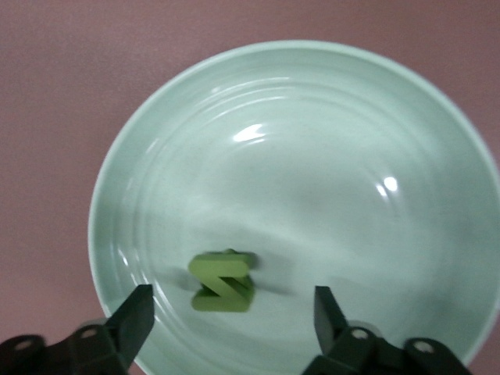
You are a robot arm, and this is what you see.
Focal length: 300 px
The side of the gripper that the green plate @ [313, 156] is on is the right.
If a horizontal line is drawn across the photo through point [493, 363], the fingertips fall above it.
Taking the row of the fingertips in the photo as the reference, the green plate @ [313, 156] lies above it.
